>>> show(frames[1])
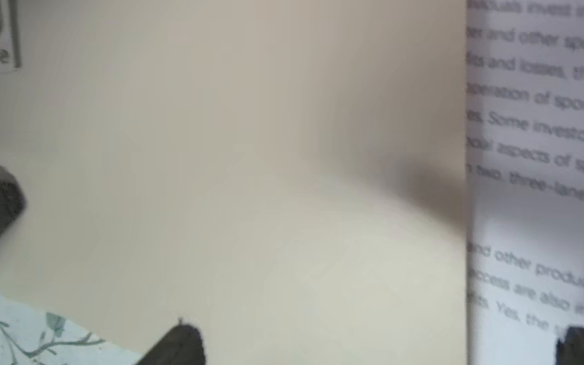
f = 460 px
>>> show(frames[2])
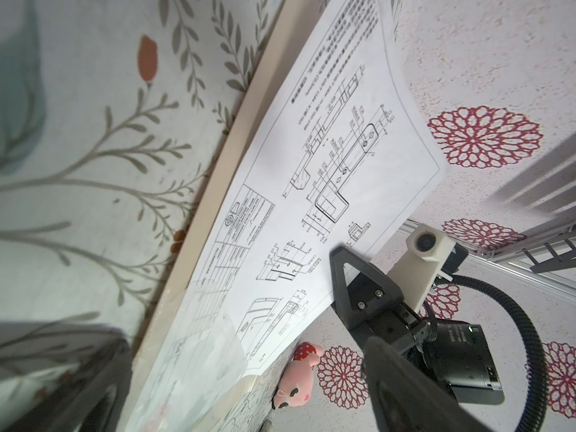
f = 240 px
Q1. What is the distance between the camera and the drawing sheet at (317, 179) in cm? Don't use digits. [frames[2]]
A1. eighteen centimetres

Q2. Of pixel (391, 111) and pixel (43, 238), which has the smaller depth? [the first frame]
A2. pixel (391, 111)

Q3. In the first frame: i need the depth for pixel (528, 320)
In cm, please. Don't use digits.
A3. eleven centimetres

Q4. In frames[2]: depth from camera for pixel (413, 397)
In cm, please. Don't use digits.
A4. seven centimetres

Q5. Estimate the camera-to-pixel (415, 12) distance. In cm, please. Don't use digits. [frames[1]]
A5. eleven centimetres

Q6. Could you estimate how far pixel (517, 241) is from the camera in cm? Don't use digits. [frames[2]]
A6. seventy-four centimetres

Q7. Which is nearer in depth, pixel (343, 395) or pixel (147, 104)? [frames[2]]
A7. pixel (147, 104)

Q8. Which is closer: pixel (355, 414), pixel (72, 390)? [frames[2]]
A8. pixel (72, 390)

